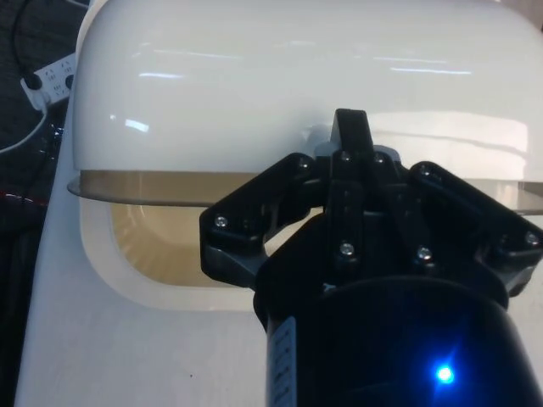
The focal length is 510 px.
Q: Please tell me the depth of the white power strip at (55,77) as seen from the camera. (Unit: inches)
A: approximately 49.2 in
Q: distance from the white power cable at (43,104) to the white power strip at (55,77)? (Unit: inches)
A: approximately 2.8 in
